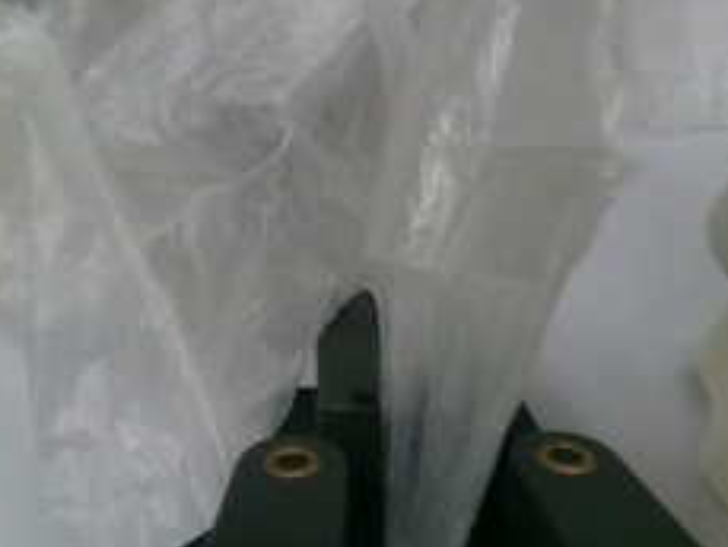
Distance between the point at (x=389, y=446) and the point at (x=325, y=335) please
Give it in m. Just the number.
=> 0.020
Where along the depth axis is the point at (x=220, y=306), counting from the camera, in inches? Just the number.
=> 4.5
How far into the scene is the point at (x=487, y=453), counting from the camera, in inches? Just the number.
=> 3.1
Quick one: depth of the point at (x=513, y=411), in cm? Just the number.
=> 8.4
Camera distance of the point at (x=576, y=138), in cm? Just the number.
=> 11.6
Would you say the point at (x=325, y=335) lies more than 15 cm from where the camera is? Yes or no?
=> no
